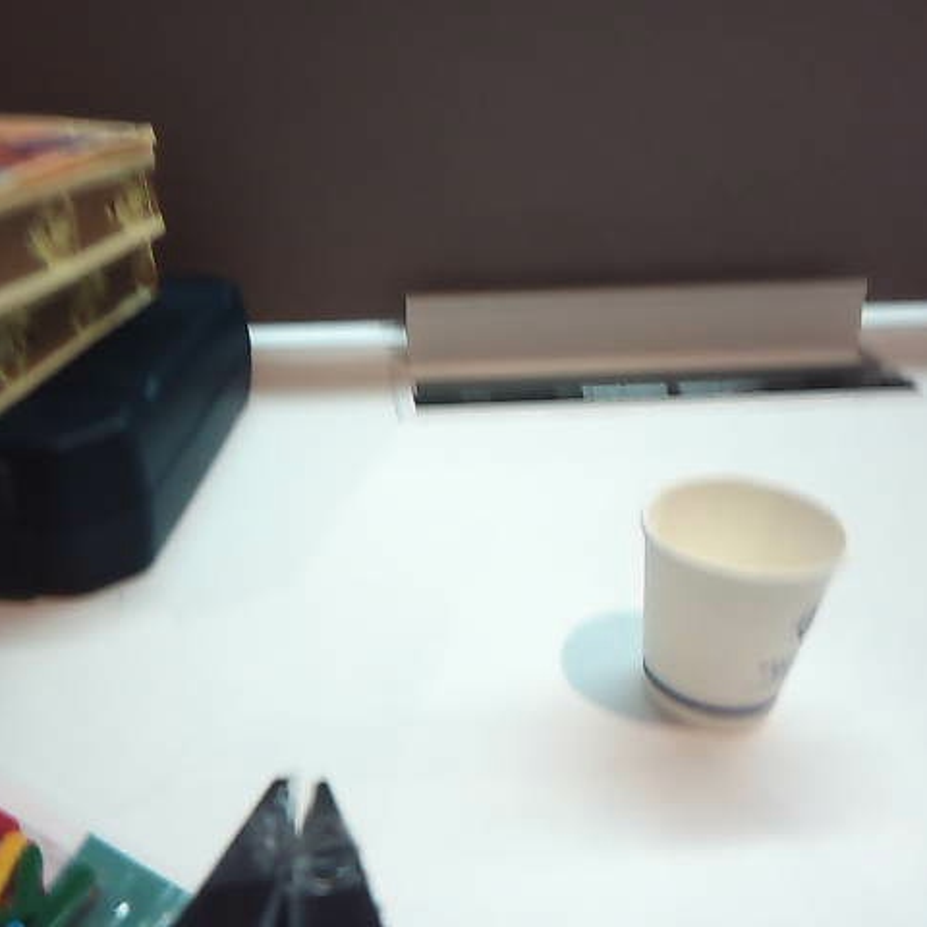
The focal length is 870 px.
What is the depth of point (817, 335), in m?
0.71
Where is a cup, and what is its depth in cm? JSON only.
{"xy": [742, 551], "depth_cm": 36.5}
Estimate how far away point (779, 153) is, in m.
0.68
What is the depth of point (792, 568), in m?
0.35
